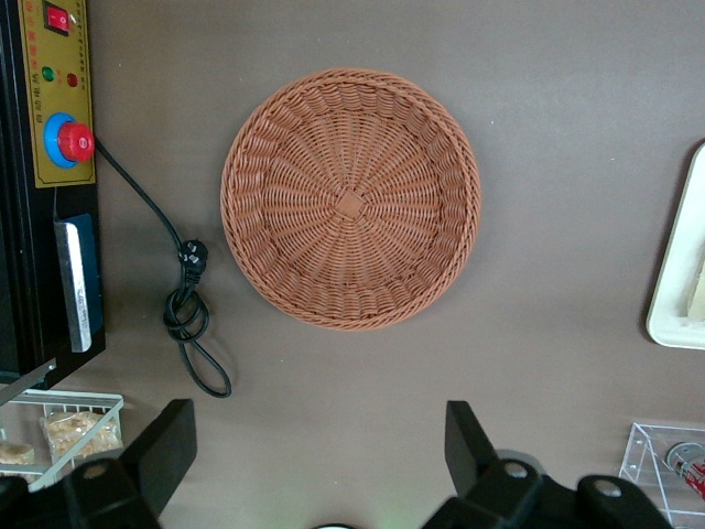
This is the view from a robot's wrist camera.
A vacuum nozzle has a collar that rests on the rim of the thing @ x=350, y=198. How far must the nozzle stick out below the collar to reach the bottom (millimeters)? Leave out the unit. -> 45
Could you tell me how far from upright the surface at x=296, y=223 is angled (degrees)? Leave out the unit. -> 89
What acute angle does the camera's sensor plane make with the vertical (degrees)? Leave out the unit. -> 75
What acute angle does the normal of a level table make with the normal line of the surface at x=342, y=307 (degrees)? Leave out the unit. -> 51
